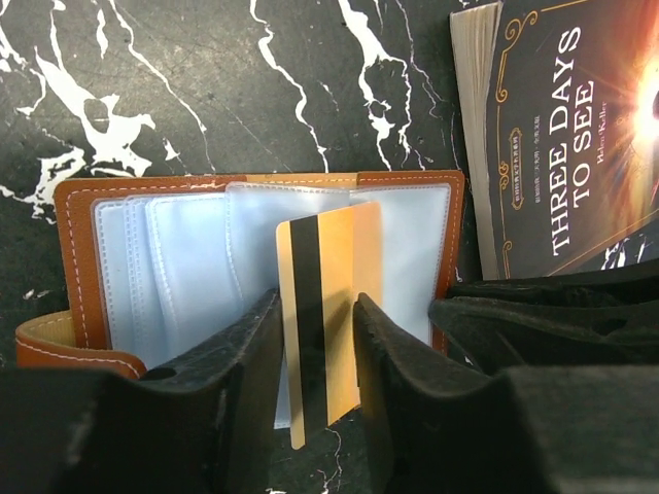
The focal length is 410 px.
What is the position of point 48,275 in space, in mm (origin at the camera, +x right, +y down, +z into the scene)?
(-83, 8, 122)

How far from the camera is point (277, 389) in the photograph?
138 mm

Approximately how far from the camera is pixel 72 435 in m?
0.032

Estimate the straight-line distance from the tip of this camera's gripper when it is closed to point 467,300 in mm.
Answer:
69

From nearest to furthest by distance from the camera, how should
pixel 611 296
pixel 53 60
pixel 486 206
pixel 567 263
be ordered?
pixel 53 60, pixel 611 296, pixel 486 206, pixel 567 263

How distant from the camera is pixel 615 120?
0.217 meters

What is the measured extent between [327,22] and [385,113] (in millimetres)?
40

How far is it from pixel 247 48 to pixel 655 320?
0.148 m

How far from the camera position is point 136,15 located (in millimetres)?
118

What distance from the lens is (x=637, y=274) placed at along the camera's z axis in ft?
0.457

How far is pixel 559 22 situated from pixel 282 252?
15.2 centimetres

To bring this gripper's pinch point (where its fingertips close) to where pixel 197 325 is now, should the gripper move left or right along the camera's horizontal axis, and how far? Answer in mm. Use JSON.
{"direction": "left", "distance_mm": 40}

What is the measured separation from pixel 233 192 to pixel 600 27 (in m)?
0.185

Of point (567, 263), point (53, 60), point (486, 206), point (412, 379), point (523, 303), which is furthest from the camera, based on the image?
point (567, 263)

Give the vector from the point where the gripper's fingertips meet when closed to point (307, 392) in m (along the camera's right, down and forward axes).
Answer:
(-0.004, 0.034, 0.001)

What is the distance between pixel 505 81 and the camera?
16.8cm

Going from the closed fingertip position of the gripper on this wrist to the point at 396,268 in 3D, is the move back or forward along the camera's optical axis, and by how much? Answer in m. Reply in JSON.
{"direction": "forward", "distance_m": 0.026}

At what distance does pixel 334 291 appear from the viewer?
0.151 m

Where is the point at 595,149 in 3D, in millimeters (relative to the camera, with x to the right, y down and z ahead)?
(148, -54, 216)

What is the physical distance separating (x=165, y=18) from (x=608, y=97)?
0.705 ft

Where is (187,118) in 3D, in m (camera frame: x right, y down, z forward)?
(-0.043, -0.042, 0.130)

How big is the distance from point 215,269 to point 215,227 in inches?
0.56

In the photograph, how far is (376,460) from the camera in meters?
0.090

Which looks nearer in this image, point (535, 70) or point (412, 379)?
point (412, 379)

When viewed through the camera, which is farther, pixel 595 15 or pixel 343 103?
pixel 595 15

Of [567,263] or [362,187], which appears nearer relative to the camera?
[362,187]

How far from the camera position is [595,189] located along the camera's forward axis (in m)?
0.226
